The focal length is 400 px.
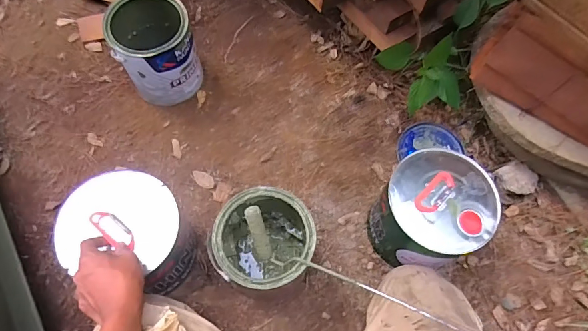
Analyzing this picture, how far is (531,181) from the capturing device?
0.915m

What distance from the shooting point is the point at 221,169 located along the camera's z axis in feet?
3.043

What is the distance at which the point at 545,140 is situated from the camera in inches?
32.47

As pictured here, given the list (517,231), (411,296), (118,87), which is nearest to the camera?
(411,296)

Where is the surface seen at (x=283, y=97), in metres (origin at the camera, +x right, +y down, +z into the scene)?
(-0.028, -0.173, 1.009)

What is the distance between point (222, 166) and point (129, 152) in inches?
8.88

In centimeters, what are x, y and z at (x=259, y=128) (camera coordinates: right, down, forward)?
(-8.4, -9.1, 97.2)

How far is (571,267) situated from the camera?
86.1 cm

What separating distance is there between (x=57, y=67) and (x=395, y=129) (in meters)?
0.891

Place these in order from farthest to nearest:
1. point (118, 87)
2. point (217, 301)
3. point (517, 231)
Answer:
point (118, 87) > point (517, 231) > point (217, 301)

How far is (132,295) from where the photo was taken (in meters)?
0.501

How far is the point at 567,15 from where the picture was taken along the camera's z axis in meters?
0.660

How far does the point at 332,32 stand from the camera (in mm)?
1092

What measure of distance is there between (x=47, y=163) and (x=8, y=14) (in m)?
0.520

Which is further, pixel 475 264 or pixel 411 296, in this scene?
pixel 475 264

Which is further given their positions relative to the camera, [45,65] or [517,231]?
[45,65]

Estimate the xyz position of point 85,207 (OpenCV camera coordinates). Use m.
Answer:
(-0.344, 0.069, 0.651)

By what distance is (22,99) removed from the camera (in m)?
0.987

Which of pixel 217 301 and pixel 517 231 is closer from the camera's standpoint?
pixel 217 301

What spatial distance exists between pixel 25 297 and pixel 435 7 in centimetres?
107.1

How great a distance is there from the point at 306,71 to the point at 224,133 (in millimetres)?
276

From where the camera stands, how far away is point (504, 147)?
0.968 metres

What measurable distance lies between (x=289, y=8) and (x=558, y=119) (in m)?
0.733
